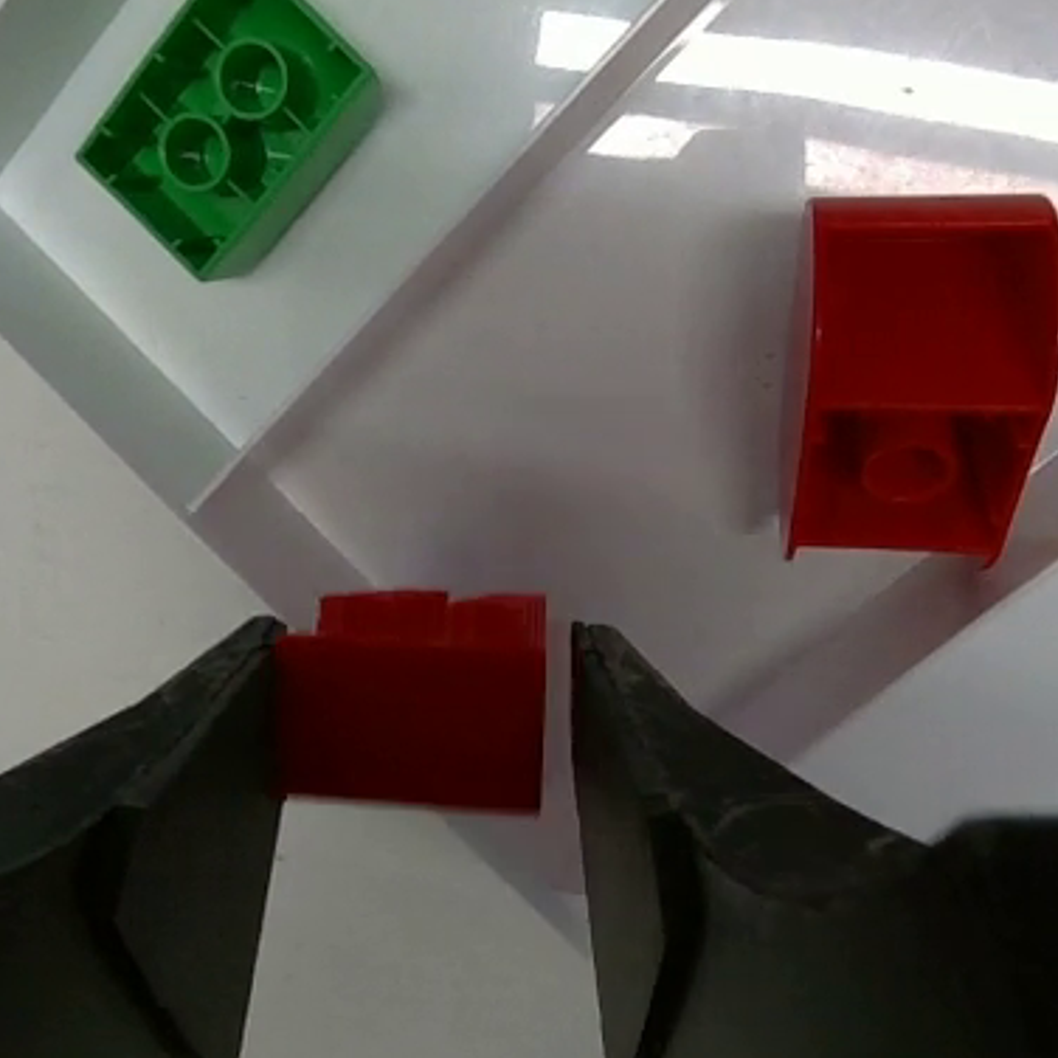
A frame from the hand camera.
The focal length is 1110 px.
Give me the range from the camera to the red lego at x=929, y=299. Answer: approximately 15.2 centimetres
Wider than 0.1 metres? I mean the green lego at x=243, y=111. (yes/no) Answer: no
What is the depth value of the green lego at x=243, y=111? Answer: approximately 19.0 centimetres
